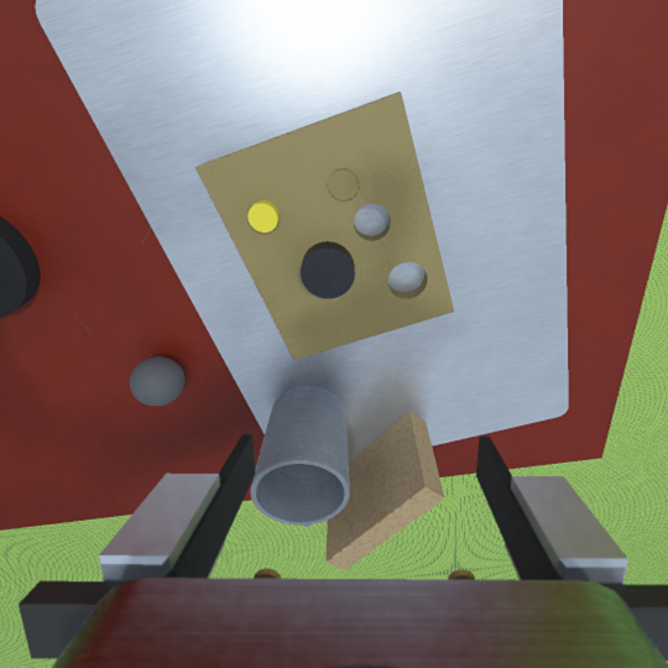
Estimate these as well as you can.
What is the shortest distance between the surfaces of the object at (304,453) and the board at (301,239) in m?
0.038 m
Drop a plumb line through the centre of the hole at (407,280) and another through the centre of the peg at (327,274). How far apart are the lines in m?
0.065 m
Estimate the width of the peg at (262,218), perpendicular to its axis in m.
0.021 m
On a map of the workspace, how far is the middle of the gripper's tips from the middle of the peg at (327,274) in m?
0.028 m
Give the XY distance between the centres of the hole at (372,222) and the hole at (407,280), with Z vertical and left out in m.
0.056 m
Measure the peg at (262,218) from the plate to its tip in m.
0.009 m
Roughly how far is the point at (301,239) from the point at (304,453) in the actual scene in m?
0.165 m
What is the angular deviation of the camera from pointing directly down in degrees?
31°
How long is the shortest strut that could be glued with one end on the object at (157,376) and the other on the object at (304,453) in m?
0.081 m
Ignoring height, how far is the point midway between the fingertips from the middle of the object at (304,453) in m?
0.189 m
